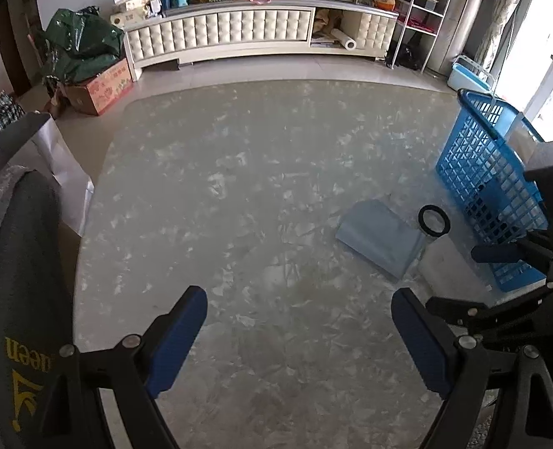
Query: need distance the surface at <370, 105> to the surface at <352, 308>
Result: ~348 mm
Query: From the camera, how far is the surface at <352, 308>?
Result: ~221 mm
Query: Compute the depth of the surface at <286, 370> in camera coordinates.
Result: ~193 mm
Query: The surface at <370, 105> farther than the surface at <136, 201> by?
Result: ~118 mm
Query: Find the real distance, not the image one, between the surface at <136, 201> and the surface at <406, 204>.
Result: ~328 mm
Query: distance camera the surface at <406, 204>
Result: ~283 mm
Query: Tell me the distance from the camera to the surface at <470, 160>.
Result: ~234 mm
